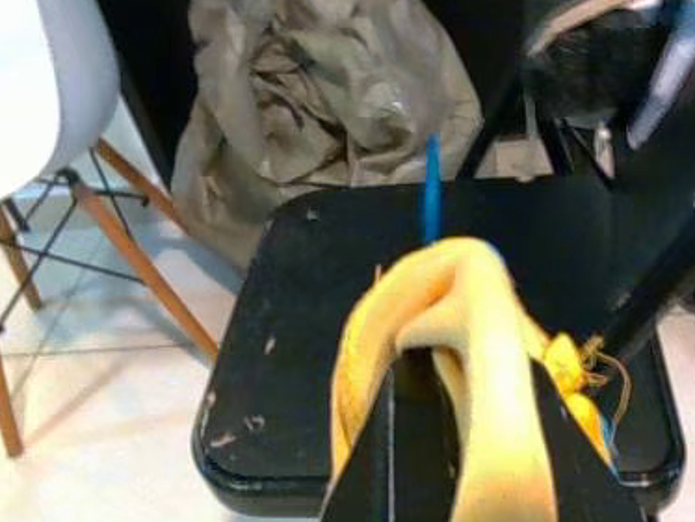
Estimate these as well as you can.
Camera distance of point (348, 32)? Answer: 0.996 m
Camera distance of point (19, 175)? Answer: 0.866 m
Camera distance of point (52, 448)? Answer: 1.166 m
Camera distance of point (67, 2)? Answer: 0.846 m
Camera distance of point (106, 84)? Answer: 0.911 m
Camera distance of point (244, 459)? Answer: 0.603 m
